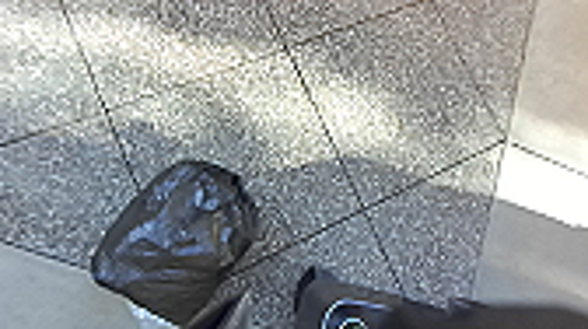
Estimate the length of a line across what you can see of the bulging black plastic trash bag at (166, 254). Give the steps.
Physical size ≈ 31.1 cm
Opposite edges: (133, 299), (227, 173)
Size in pixels = √((227 − 133)² + (299 − 173)²) = 157 px
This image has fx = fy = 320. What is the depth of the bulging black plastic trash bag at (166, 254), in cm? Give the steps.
Distance from the camera = focal length × physical size / size in pixels = 320 × 31.1 / 157 = 63.4 cm
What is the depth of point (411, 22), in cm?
110.0
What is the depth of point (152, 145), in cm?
86.5
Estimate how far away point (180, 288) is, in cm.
64.3
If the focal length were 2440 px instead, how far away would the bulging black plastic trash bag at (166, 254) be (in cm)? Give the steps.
Distance from the camera = focal length × physical size / size in pixels = 2440 × 31.1 / 157 = 483.3 cm
